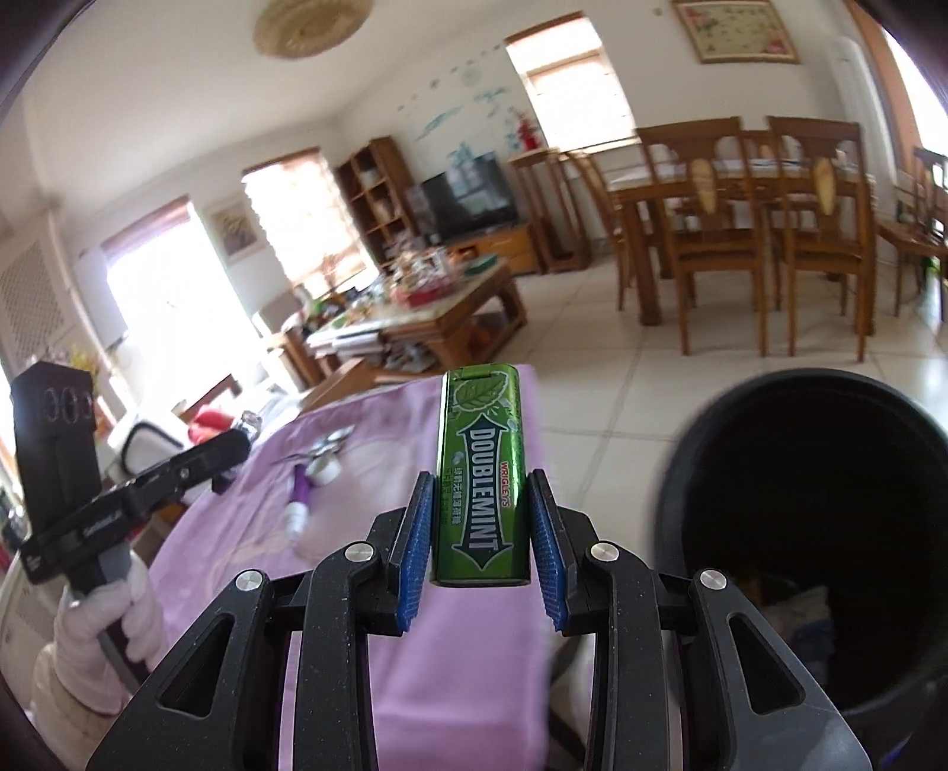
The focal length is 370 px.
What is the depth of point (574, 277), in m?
2.838
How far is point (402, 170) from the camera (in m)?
3.556
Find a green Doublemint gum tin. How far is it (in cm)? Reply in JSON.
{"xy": [481, 475], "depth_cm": 11.8}
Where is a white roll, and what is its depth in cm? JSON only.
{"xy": [326, 469], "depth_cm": 38.5}
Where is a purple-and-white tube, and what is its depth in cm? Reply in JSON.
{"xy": [299, 499], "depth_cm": 36.5}
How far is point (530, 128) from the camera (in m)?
2.493
